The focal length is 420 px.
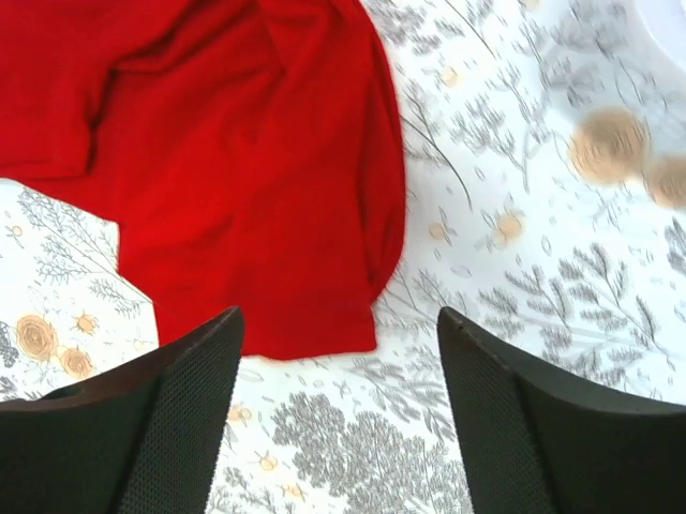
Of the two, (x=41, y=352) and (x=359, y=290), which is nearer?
(x=359, y=290)

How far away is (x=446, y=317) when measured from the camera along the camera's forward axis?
0.14 meters

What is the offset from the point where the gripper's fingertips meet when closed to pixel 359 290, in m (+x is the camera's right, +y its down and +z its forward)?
(0.011, -0.002, 0.097)

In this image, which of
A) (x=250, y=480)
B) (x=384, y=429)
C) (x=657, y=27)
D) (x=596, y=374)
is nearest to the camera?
(x=657, y=27)

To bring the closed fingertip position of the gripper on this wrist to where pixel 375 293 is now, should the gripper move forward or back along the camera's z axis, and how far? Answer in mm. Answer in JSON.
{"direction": "forward", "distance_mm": 114}

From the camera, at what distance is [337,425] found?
0.30 metres

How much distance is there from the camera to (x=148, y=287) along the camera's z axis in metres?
0.27

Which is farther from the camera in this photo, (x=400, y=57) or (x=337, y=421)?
(x=337, y=421)

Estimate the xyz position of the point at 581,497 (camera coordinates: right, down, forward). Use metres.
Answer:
(0.037, 0.036, 0.064)

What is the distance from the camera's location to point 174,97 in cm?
25.1

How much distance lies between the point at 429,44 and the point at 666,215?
6.42 inches

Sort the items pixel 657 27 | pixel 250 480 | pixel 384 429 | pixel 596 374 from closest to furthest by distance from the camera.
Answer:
pixel 657 27, pixel 596 374, pixel 384 429, pixel 250 480

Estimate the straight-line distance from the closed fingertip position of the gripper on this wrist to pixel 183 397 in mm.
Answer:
65

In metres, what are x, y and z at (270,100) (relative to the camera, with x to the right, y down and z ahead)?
(-0.041, -0.091, 0.237)

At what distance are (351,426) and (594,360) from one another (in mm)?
164

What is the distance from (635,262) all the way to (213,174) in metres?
0.25

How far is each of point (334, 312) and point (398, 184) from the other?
0.09 m

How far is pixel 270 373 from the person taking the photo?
0.995 feet

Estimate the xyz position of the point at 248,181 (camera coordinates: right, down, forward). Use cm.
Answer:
(-5.3, -4.5, 23.6)

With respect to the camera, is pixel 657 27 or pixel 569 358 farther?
pixel 569 358

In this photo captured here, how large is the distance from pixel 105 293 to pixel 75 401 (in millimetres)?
289

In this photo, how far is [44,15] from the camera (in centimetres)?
26.0

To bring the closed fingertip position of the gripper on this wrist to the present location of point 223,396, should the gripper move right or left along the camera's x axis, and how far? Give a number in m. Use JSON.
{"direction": "left", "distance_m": 0.035}

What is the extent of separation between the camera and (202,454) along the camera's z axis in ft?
0.36

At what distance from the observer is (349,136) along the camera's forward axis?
0.757 feet

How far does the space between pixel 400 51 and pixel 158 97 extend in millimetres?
148

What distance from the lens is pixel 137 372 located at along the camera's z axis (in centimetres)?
8.8
